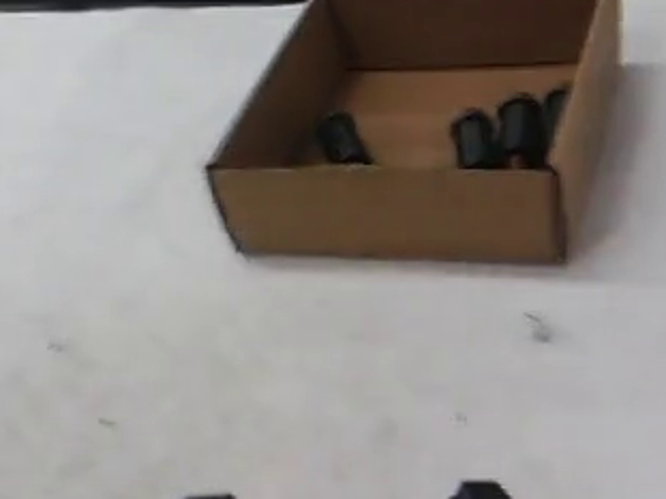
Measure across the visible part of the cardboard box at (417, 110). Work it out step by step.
True span: about 16.3 cm
Opposite edges: (244, 106), (606, 116)
Apparent span = sqrt((606 - 244)^2 + (116 - 106)^2) = 362 px
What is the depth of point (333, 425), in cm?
39.0
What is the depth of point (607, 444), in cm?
35.4
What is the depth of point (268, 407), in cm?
40.4
